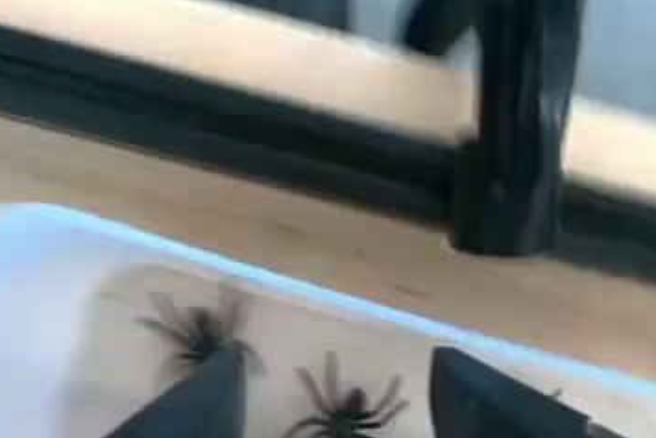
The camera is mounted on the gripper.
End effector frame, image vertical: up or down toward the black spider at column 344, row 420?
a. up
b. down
b.
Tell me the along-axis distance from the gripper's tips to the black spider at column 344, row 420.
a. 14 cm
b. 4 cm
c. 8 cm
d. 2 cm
b.
